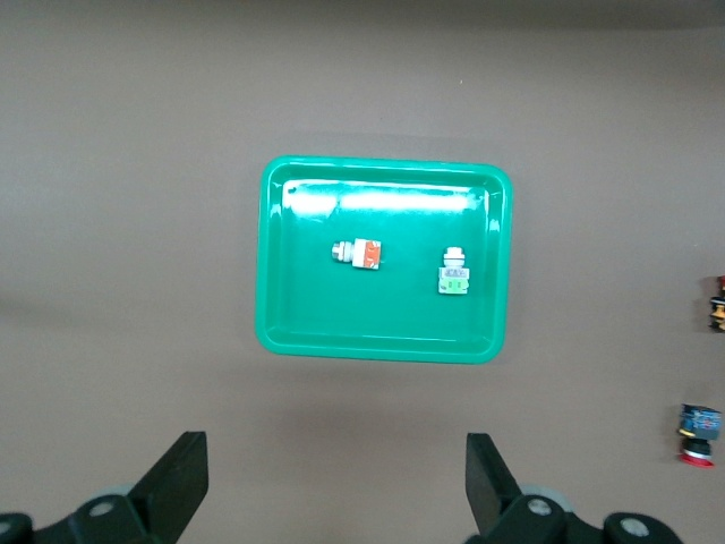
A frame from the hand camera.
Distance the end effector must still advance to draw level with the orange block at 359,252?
Approx. 431 millimetres

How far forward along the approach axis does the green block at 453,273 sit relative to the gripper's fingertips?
Approx. 420 millimetres

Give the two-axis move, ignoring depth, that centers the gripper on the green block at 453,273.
Right by 125 millimetres / up by 30 millimetres

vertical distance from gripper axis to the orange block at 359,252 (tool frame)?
Up by 58 millimetres

